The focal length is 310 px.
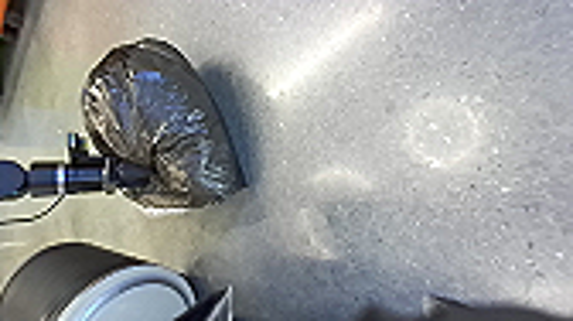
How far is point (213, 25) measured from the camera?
2.082 feet

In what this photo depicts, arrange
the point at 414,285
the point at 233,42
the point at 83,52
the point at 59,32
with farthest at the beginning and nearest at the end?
the point at 59,32
the point at 83,52
the point at 233,42
the point at 414,285

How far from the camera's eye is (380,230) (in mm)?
433

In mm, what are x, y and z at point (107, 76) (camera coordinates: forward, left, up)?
(514, 297, 140)

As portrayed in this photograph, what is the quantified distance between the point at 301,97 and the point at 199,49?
0.296 metres

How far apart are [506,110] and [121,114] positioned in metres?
0.550

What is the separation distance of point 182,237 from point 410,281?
52.0 cm

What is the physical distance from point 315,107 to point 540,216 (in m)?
0.313

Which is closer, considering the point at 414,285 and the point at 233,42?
the point at 414,285

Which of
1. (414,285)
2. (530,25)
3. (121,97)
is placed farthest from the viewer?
(121,97)

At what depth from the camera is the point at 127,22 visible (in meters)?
0.866

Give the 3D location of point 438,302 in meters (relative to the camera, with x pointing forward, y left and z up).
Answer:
(0.106, -0.052, -0.049)

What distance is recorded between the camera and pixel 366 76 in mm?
441

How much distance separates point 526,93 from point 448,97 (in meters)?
0.076

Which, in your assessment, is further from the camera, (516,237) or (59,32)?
(59,32)

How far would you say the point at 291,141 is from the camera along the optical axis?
52.3 cm

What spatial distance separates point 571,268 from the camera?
310 mm

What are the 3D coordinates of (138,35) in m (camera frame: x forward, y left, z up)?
(0.830, 0.397, 0.336)

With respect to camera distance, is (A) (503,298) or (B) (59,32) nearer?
(A) (503,298)

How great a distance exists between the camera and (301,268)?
0.518 metres

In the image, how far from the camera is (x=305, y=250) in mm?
512

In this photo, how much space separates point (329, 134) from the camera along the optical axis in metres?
0.479

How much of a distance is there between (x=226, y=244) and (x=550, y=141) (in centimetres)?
53.8
